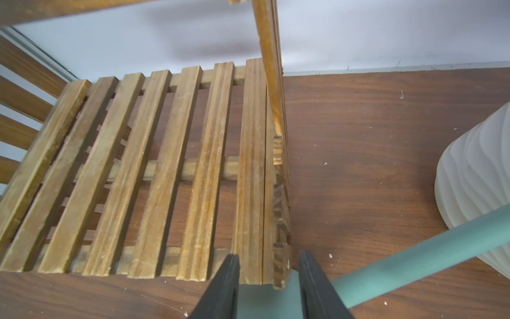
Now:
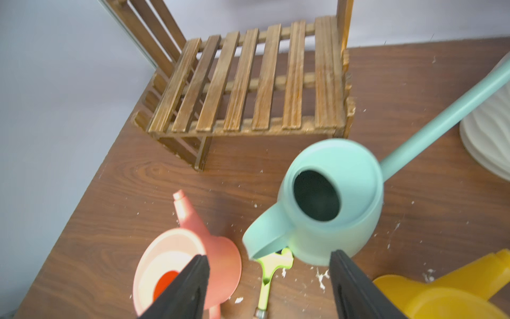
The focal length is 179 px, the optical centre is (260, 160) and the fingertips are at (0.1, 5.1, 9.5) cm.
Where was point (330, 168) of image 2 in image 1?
out of view
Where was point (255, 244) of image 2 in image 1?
out of view
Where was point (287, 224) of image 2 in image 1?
out of view
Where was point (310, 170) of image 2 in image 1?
out of view
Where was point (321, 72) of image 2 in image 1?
[246, 164]
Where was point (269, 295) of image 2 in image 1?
out of view
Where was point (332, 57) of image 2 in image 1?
[265, 134]
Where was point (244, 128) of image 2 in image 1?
[122, 268]
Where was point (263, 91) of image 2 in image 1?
[158, 194]
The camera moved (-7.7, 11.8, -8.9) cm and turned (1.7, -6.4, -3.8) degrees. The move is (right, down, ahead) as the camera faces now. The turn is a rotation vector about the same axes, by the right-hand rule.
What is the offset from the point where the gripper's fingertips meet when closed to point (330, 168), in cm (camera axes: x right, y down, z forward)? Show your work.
In image 1: out of view, so can't triangulate
Estimated depth ≈ 17.0 cm
Right of the camera = (x − centre x) × depth / focal length = (330 − 260) × 17.0 / 179 = 6.6 cm
Down from the camera = (y − centre y) × depth / focal length = (168 − 160) × 17.0 / 179 = 0.8 cm
From the fingertips = (right, down, depth) − fingertips = (6.6, 0.8, 17.0) − (0.1, 5.1, 9.5) = (6.5, -4.3, 7.5) cm
Between the fingers? no
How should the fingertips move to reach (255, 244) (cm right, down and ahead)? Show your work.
In image 1: out of view, so can't triangulate
Estimated depth ≈ 18.4 cm
Right of the camera ≈ -0.5 cm
Down from the camera ≈ 8.1 cm
From the fingertips = (right, down, depth) − fingertips = (-0.5, 8.1, 18.4) − (0.1, 5.1, 9.5) = (-0.6, 3.0, 8.9) cm
Between the fingers? no
